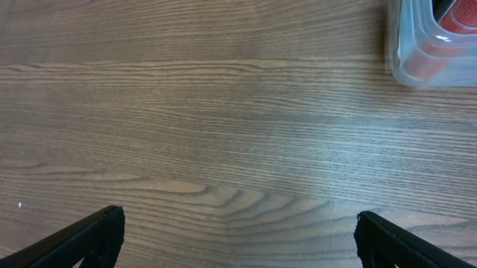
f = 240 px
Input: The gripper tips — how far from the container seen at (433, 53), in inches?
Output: 7.6
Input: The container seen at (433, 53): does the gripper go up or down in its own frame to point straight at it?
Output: up
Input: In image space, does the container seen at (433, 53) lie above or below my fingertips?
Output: above
